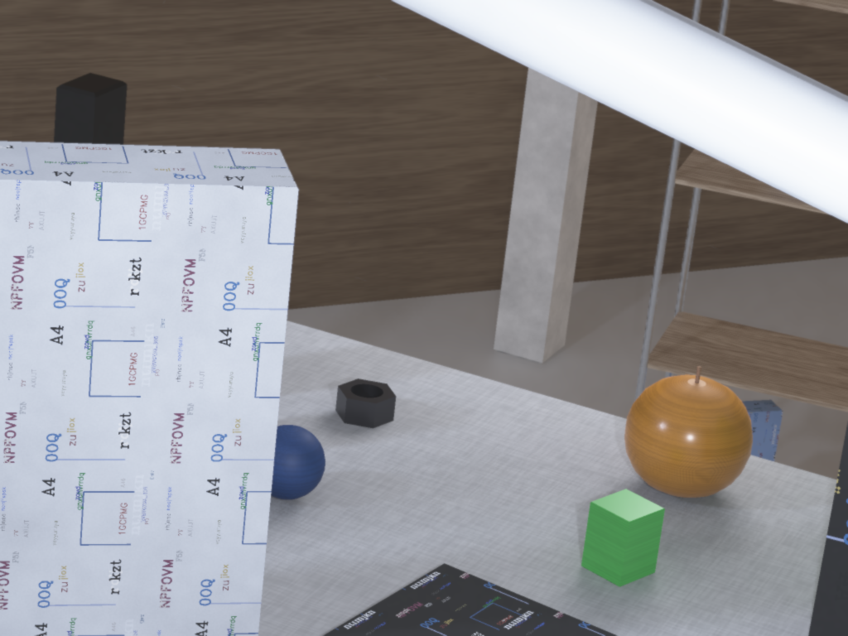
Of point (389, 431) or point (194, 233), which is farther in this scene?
point (389, 431)

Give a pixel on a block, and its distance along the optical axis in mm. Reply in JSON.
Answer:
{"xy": [623, 537], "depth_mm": 1407}

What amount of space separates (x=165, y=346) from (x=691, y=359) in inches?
87.16

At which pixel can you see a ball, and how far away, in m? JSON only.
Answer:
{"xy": [296, 463], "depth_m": 1.450}

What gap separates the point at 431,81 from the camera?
404.9 cm

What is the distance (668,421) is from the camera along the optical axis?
149.5cm

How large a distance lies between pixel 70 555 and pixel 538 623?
0.254 metres

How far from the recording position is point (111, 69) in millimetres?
3789

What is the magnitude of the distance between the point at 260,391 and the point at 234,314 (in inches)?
1.71

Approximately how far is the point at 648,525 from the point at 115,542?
1.030ft

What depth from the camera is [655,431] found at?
1.497 m

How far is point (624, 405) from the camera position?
3.882m

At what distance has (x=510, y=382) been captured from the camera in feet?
12.854

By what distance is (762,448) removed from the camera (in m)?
3.464

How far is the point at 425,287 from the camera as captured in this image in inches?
165.22

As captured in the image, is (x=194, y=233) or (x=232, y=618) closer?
(x=194, y=233)

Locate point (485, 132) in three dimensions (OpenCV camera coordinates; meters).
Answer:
(0.099, -0.299, 4.132)

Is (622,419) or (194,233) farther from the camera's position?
(622,419)

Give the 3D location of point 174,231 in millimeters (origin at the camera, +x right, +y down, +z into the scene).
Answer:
(-117, -41, 1206)
